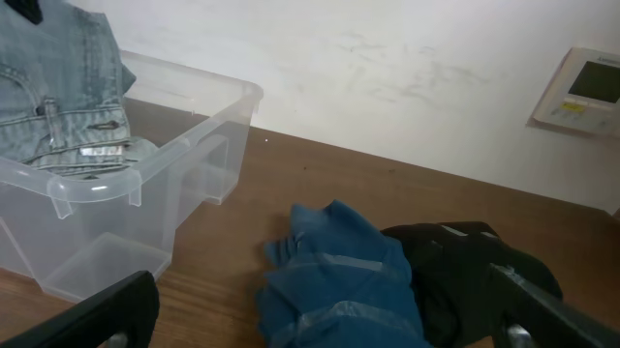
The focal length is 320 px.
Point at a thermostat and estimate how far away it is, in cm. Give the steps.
Pixel: (580, 92)
Opposite edges: (574, 128), (592, 49)
Size in the image = √((592 − 574)² + (128 − 49)²) = 81 px
Real size ≈ 12.9 cm
Depth = focal length × real size / size in the image = 320 × 12.9 / 81 = 51.0 cm
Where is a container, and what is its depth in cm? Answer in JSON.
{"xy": [146, 164], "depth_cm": 19.6}
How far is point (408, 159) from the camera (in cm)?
63.0
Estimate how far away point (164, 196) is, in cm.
23.9
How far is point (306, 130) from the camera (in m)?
0.63
